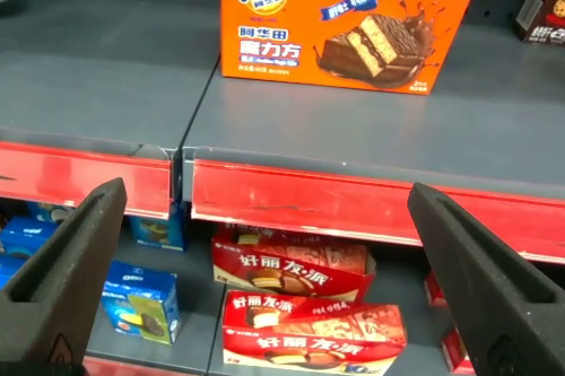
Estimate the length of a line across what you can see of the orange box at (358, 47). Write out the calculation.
True span ≈ 15.2 cm
Edge pixels: (223, 47), (449, 47)
Apparent span = 449 - 223 = 226 px
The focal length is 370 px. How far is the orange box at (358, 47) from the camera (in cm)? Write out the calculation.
Depth = focal length × true span / apparent span = 370 × 15.2 / 226 = 24.9 cm
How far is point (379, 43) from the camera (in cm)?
24.5
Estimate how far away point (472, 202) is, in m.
0.203
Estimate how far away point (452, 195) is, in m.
0.204
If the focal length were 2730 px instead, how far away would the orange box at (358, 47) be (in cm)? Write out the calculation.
Depth = focal length × true span / apparent span = 2730 × 15.2 / 226 = 183.6 cm
